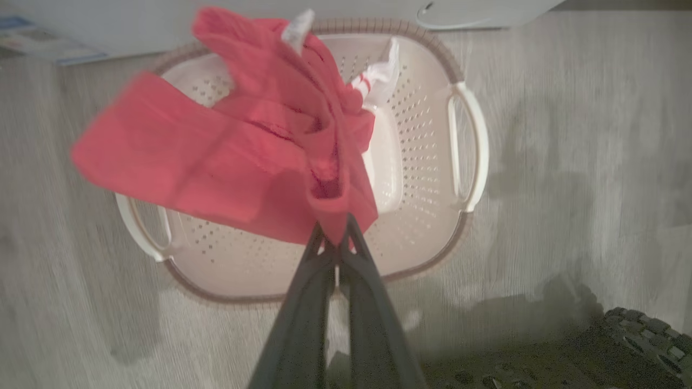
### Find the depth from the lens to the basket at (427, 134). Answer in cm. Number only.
27.7

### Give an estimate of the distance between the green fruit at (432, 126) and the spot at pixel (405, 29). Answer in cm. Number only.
Not in the image

